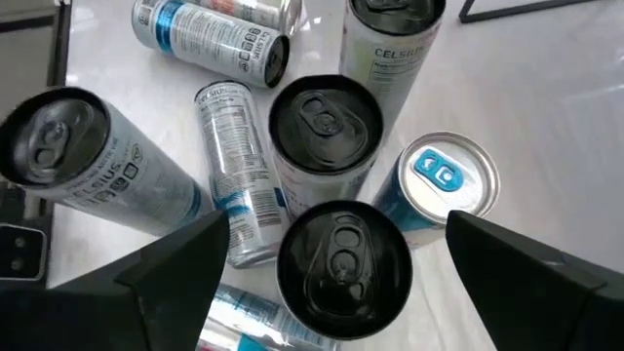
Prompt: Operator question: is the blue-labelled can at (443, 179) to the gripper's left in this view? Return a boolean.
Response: False

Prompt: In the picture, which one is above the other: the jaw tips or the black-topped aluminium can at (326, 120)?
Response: The black-topped aluminium can at (326, 120).

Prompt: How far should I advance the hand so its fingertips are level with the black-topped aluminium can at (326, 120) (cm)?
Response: ~5.5 centimeters.

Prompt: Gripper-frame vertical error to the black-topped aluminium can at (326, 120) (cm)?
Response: 2.6 centimeters up.

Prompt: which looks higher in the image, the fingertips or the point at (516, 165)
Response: The point at (516, 165).

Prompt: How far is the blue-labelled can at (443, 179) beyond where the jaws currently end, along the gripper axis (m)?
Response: ~0.055 meters.

